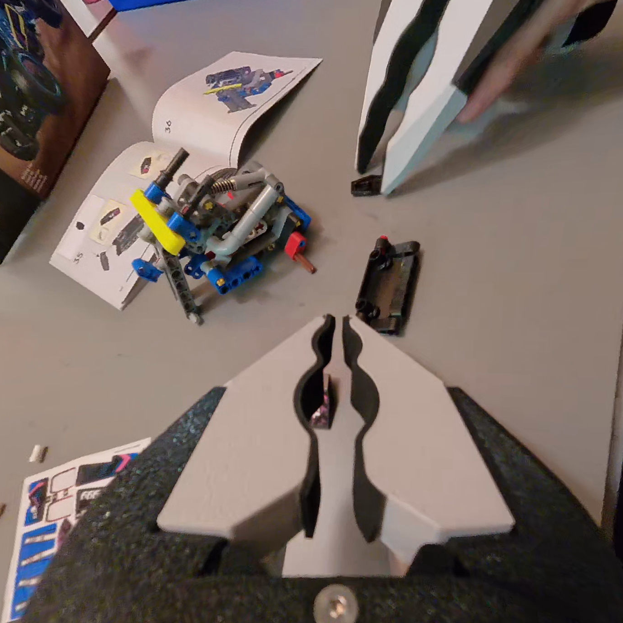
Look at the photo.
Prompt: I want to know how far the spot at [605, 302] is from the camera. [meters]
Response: 0.164 meters

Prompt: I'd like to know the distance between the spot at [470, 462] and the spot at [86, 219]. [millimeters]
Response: 338 millimeters

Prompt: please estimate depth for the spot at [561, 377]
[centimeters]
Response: 15.3 centimeters

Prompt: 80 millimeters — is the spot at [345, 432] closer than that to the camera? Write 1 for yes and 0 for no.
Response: 0

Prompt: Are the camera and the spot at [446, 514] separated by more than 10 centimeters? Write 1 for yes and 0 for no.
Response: 0

